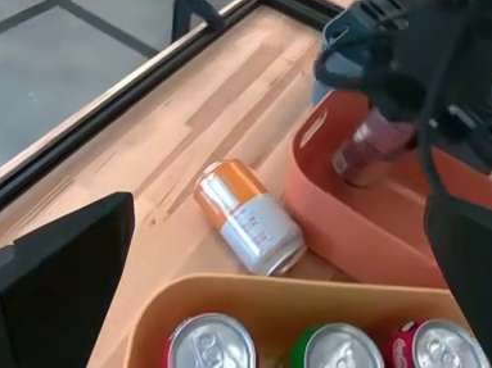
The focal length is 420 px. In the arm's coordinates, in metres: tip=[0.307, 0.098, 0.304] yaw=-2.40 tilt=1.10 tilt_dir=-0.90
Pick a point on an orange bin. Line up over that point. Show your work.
Orange bin: at (347, 225)
Where the gripper would land: below the image
Offset right in the image ≈ 0.111 m
Offset up in the image ≈ 0.136 m
Image right, in the arm's axes = (cos(yaw), sin(yaw)) = (cos(-2.40), sin(-2.40)) = (-0.737, -0.675)
Image up, in the arm's axes = (-sin(yaw), cos(yaw)) = (0.675, -0.737)
Move = offset right × image right + offset up × image up = 0.111 × (-0.737, -0.675) + 0.136 × (0.675, -0.737) = (0.010, -0.175) m
Goal = tip + move = (0.307, 0.098) + (0.010, -0.175) = (0.317, -0.077) m
Distance to move = √(0.010² + (-0.175)²) = 0.175 m
Lined up already (within 0.02 m)? 0.175 ≥ 0.02, so no
